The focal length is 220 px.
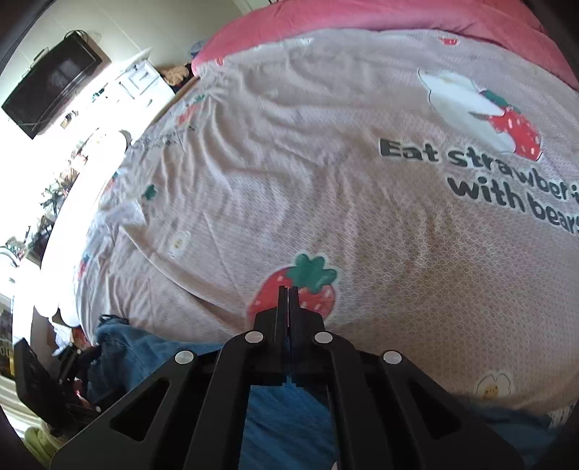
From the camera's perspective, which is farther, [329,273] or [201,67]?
[201,67]

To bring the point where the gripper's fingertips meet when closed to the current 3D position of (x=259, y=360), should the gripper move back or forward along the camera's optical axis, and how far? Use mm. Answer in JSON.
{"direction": "back", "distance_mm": 60}

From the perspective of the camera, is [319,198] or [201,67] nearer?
[319,198]

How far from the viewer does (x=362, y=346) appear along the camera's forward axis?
0.117 m

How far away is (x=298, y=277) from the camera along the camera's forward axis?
15.6 centimetres

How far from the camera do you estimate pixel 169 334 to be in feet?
0.580

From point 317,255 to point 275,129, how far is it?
16.5cm

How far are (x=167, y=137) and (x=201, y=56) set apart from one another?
1.612 feet

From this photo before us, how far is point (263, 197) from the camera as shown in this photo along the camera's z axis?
199 millimetres

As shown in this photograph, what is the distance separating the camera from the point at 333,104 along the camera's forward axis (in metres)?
0.217

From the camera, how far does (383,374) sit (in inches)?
2.28

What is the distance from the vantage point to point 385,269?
0.130 m

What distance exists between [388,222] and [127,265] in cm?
33.3

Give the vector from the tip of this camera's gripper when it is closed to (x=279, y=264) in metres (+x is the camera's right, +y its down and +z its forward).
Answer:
(-0.007, -0.017, 0.037)

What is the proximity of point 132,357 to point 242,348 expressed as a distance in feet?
0.551

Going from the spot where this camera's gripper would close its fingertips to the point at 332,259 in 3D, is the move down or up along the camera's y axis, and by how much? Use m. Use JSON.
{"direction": "up", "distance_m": 0.022}

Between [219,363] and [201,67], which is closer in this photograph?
[219,363]

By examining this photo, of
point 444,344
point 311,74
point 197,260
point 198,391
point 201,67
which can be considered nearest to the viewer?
point 198,391

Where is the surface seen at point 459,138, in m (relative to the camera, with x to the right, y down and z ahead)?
(0.150, -0.087, 0.135)

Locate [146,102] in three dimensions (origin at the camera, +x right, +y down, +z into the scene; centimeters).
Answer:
(-95.5, -92.7, 107.0)

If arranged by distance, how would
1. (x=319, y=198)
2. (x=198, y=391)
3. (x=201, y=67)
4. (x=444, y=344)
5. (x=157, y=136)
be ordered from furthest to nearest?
(x=201, y=67)
(x=157, y=136)
(x=319, y=198)
(x=444, y=344)
(x=198, y=391)

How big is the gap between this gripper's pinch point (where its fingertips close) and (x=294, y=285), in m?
0.026

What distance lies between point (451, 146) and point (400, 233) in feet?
0.321

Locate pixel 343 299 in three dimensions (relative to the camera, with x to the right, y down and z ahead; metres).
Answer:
(0.036, 0.039, 0.135)

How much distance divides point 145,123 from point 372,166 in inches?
61.25

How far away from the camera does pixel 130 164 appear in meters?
0.443

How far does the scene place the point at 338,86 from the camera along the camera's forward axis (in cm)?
22.8
